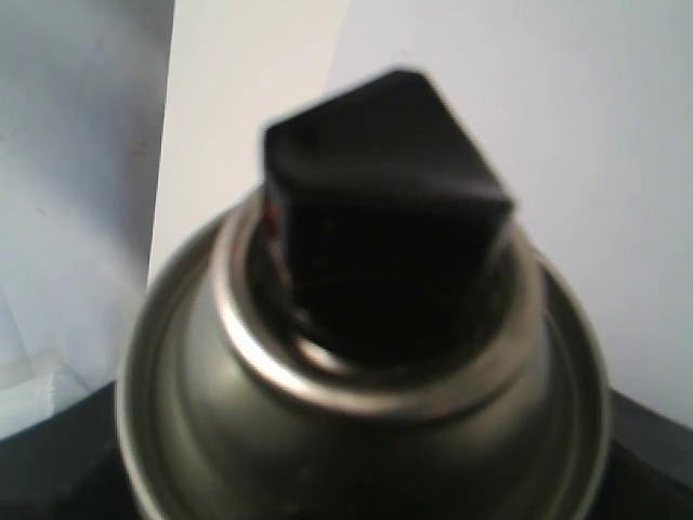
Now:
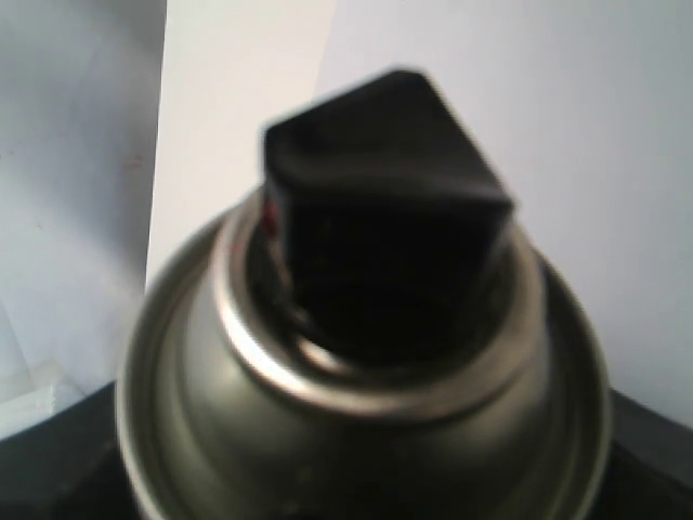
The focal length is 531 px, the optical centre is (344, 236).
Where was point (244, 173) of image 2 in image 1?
[245, 169]
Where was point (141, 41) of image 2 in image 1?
[148, 29]
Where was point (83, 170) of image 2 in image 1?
[87, 159]
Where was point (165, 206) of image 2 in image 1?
[169, 197]
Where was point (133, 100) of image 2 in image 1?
[139, 89]
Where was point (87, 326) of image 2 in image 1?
[88, 316]
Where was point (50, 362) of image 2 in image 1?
[50, 350]
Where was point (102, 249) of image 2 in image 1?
[104, 239]
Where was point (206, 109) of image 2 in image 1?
[213, 101]
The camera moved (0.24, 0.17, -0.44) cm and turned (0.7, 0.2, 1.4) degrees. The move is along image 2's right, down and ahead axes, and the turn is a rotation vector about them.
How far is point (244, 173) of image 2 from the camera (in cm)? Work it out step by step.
Match in image 1: (245, 169)
Lens distortion: small
With the camera's turn undone = (245, 169) rotated by (-0.7, -0.2, -1.4) degrees = (242, 178)
Parallax in y = 178 − 173 = 5 px, too small to triangulate
Estimated depth ≈ 26.6 cm
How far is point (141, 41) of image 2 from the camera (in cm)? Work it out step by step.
Match in image 1: (148, 29)
Lens distortion: small
With the camera's turn undone = (148, 29) rotated by (-0.7, -0.2, -1.4) degrees = (142, 41)
Parallax in x = 142 − 141 = 1 px, too small to triangulate
Estimated depth ≈ 45.1 cm
